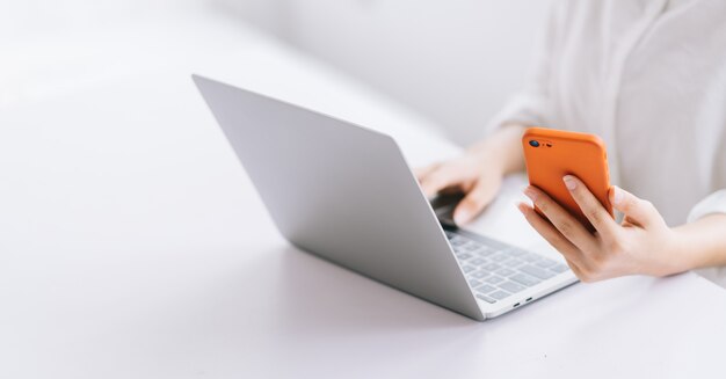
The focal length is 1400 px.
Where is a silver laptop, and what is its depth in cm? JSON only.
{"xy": [370, 208], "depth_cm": 128.8}
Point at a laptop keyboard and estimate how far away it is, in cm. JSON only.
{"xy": [500, 267], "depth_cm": 134.8}
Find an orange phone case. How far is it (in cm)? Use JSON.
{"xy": [567, 162], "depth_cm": 119.3}
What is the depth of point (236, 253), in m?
1.435
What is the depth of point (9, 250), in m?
1.460
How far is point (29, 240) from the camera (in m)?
1.485
